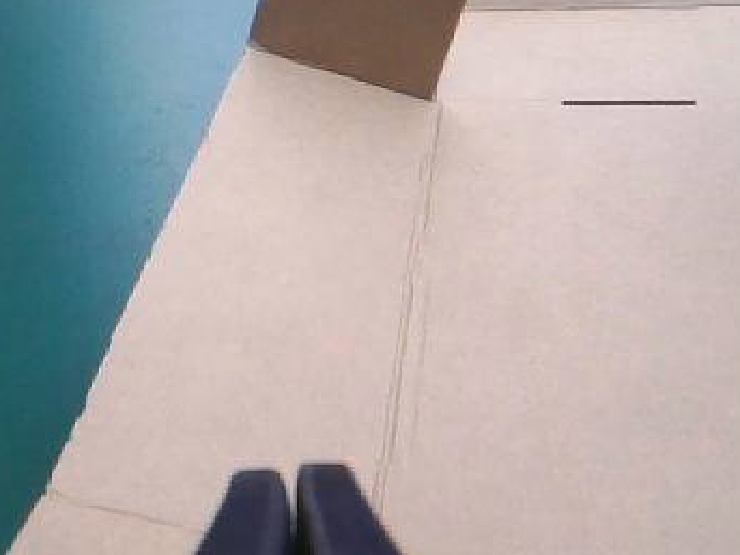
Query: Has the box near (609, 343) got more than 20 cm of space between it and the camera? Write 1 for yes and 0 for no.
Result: 1
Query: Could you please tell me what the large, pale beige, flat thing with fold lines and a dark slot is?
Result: It appears to be a piece of cardboard, likely an unfolded or open box.
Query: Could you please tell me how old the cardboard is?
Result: Sorry, I can't tell from the photo.
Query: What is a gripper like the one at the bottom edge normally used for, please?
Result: Grasping and holding objects.
